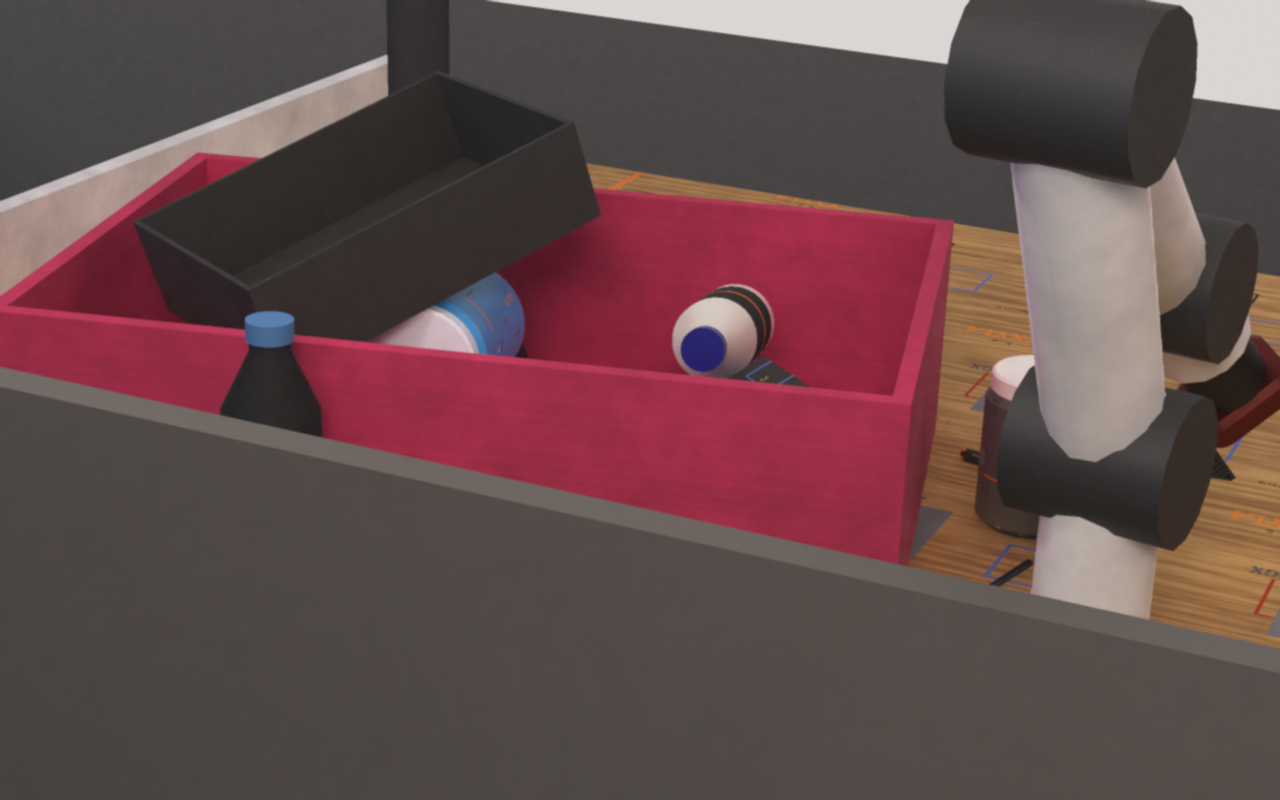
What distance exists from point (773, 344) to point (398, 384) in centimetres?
44.1

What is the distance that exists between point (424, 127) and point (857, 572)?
0.953 m

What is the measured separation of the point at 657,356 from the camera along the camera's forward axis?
192.8 cm

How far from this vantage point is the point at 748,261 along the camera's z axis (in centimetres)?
188.7

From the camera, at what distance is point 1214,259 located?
57.54 inches

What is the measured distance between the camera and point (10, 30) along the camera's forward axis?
609.5 cm

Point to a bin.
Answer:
(361, 191)

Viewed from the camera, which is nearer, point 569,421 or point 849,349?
point 569,421

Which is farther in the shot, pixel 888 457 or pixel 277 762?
pixel 888 457

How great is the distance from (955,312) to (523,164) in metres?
0.643

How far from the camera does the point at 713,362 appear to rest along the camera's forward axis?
165.4 centimetres

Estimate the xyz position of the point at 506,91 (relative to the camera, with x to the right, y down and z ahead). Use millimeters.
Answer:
(-311, -718, 5716)

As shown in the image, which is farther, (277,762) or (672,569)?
(277,762)

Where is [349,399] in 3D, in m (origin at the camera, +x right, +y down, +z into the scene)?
(-0.184, 0.000, 1.558)

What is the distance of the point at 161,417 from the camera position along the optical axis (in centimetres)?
106.3

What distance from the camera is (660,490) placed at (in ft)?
5.054

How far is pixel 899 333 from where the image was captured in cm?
188.5

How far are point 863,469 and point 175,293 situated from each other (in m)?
0.519
